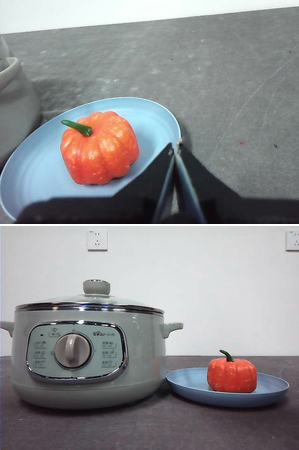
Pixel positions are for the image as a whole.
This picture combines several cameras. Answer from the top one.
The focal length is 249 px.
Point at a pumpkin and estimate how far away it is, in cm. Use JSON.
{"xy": [100, 147], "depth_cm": 24.5}
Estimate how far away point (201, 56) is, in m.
0.503
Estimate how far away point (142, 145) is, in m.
0.312
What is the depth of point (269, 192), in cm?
23.7
